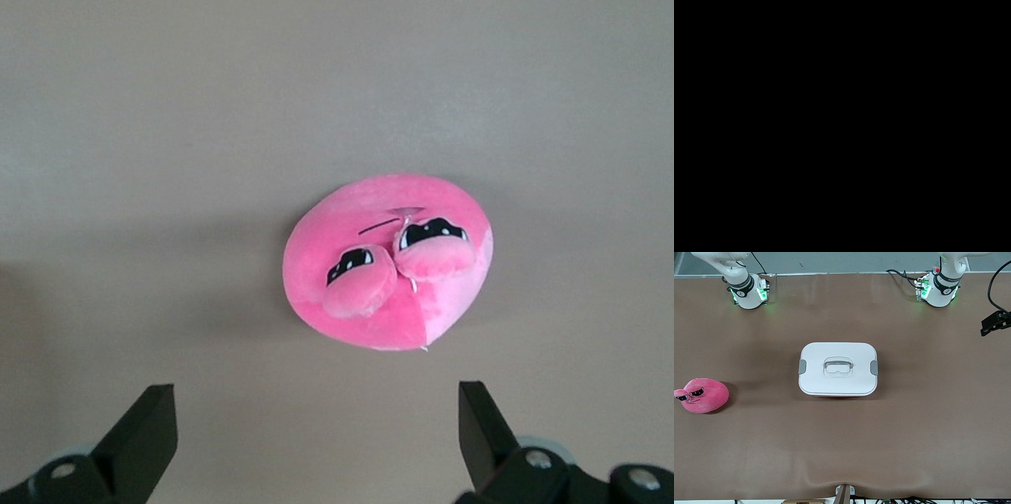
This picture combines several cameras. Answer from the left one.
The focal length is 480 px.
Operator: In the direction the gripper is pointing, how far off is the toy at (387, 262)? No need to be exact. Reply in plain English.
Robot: The toy at (387, 262): 18cm.
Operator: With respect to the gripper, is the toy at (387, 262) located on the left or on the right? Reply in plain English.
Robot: Should be right.
